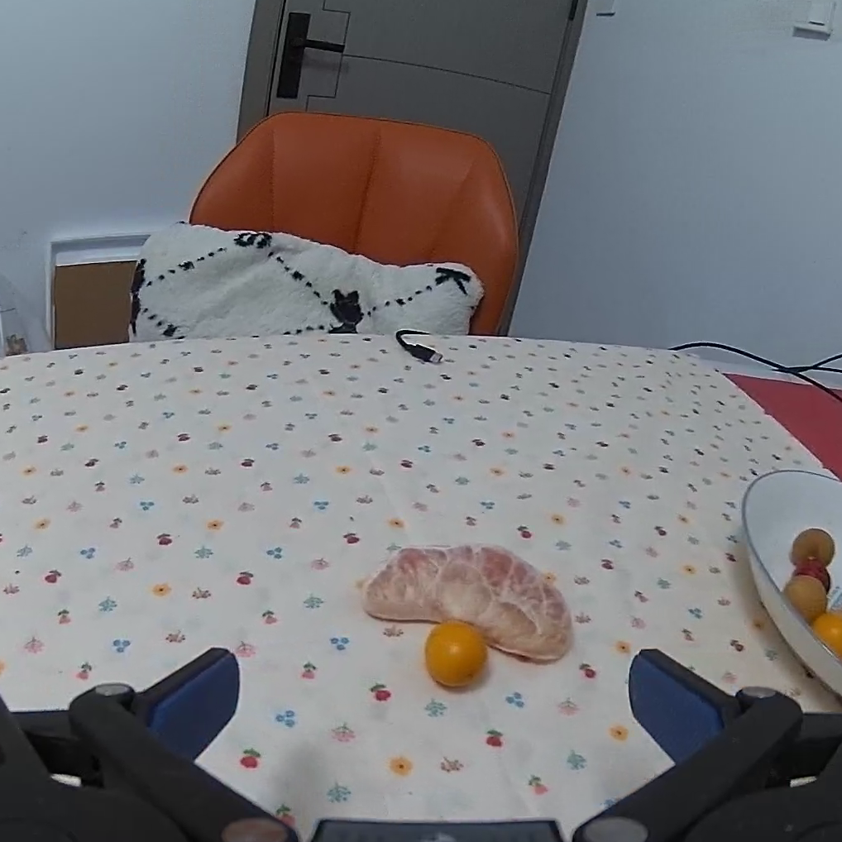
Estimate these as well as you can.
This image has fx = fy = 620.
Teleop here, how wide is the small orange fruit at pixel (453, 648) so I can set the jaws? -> roughly 0.023 m
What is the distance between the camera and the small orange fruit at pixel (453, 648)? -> roughly 0.225 m
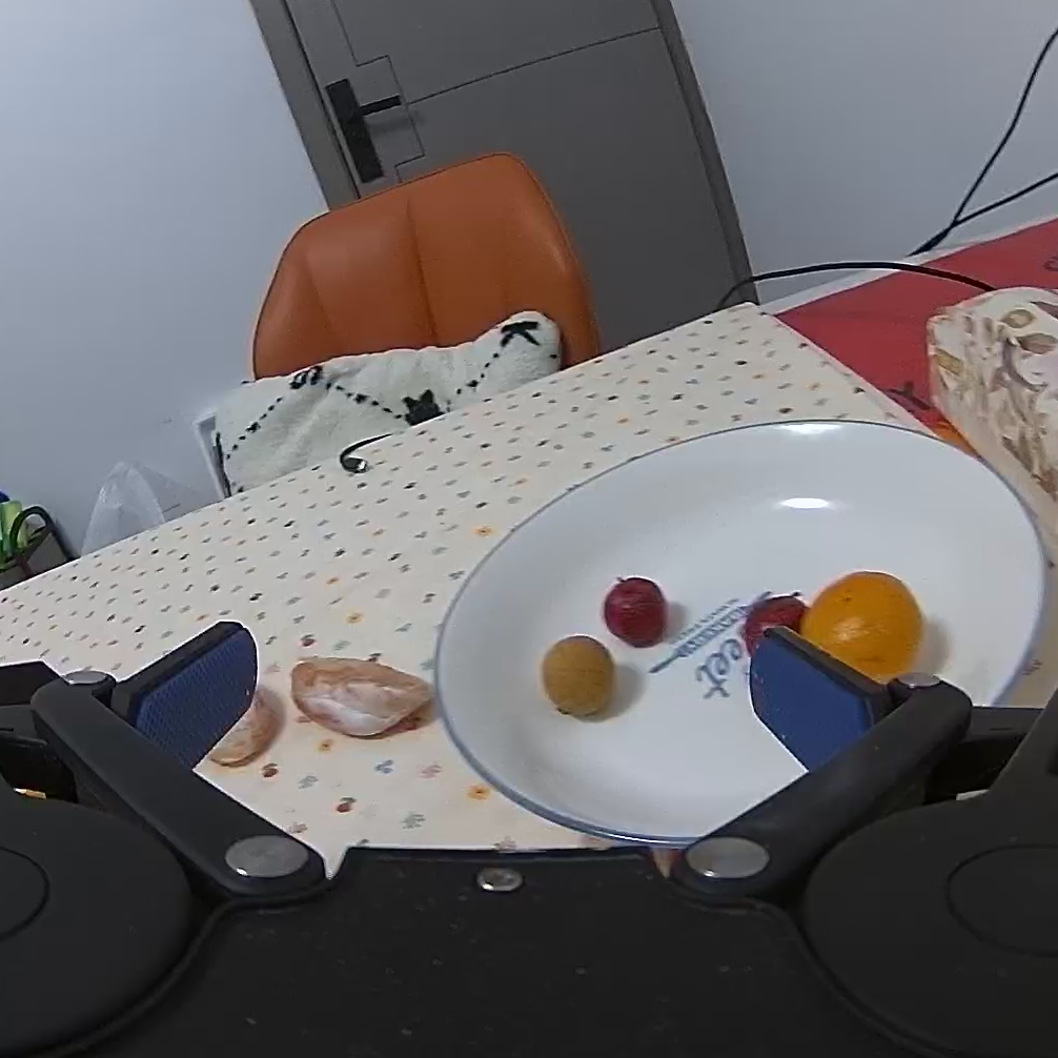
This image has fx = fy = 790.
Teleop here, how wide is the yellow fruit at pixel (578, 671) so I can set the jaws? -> roughly 0.024 m
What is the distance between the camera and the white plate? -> roughly 0.316 m
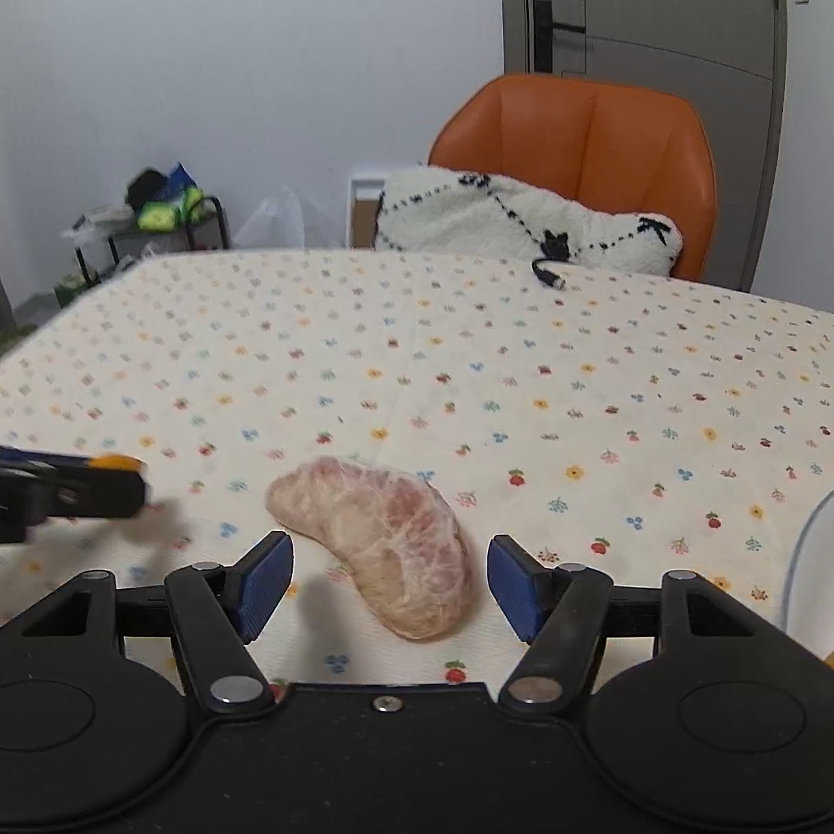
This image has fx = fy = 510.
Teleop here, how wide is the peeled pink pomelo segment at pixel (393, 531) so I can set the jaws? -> roughly 0.040 m
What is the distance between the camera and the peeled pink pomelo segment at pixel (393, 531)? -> roughly 0.170 m
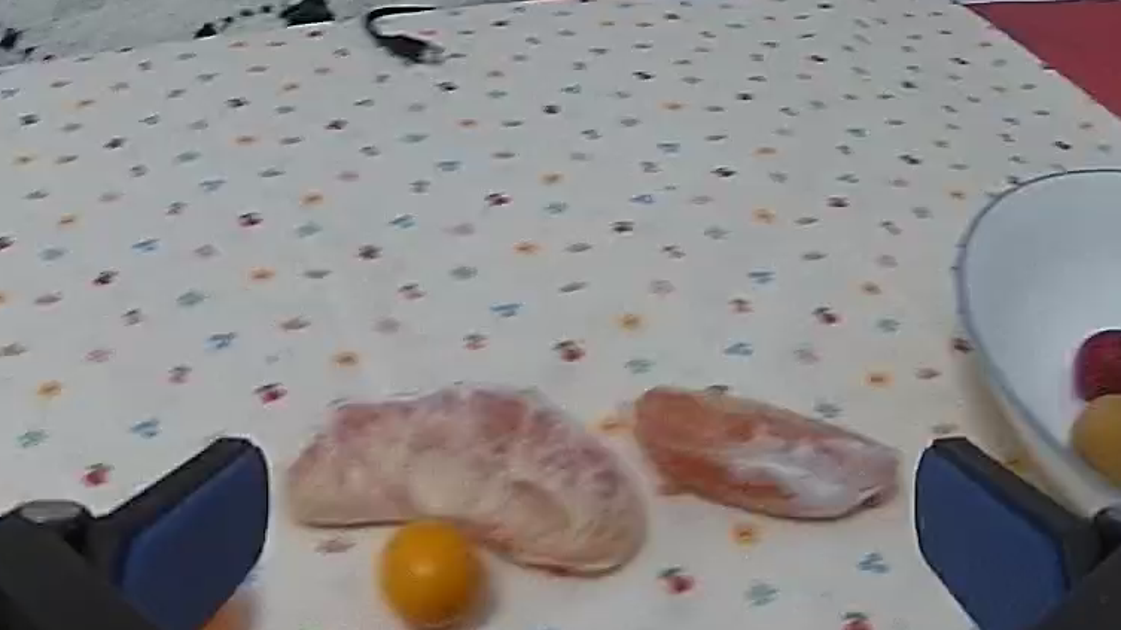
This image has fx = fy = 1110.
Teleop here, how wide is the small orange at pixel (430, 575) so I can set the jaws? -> roughly 0.025 m
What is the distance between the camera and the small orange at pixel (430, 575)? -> roughly 0.233 m
